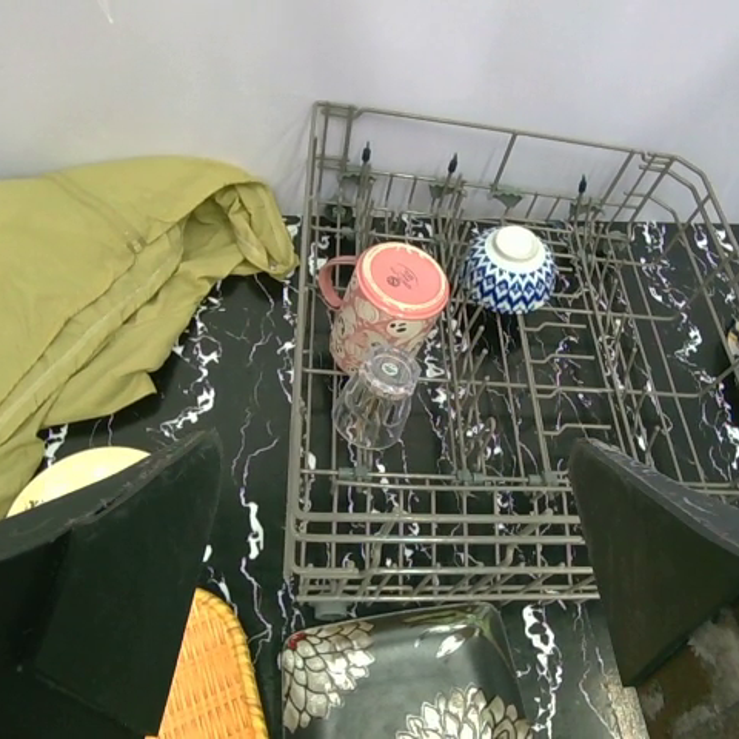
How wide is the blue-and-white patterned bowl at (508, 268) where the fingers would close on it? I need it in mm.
Best guess: 102 mm.

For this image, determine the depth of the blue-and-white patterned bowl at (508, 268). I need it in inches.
That's 25.8 in.

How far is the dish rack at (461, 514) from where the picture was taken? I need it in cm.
Approximately 56.0 cm.

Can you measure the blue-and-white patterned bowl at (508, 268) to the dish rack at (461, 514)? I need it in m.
Somewhere around 0.272 m.

